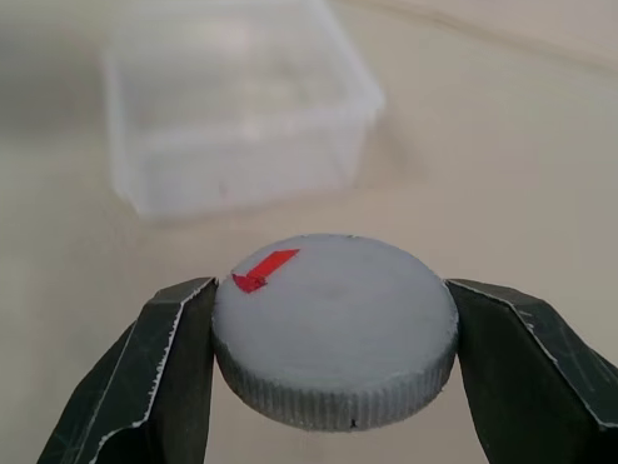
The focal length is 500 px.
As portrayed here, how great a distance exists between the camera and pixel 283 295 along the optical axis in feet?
0.307

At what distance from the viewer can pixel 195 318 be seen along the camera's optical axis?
85mm

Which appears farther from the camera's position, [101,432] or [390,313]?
[390,313]

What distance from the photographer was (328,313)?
3.53 inches

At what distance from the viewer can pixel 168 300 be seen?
0.081 m

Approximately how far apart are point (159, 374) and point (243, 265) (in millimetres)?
42

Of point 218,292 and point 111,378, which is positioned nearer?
point 111,378

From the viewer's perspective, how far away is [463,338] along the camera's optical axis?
3.66 inches

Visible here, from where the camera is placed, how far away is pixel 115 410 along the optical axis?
0.195 ft

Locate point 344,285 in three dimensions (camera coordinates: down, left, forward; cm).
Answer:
(1.0, -0.7, 9.6)

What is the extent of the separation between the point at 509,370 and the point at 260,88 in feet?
0.778

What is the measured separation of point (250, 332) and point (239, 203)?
137mm

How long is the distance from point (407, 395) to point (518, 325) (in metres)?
0.020

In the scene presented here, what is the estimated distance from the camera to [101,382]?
2.52 inches

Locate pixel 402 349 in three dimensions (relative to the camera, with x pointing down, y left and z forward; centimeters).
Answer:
(2.0, -1.6, 8.3)

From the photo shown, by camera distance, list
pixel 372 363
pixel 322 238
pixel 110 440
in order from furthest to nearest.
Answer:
pixel 322 238
pixel 372 363
pixel 110 440

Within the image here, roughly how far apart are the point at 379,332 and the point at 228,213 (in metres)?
0.154

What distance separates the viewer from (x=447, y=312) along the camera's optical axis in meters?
0.092

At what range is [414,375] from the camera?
0.261 ft

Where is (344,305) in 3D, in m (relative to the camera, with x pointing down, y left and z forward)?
(0.014, -0.006, 0.092)

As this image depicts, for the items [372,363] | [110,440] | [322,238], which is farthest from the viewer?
[322,238]

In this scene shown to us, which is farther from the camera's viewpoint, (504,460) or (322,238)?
(322,238)

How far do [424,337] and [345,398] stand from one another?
19 millimetres
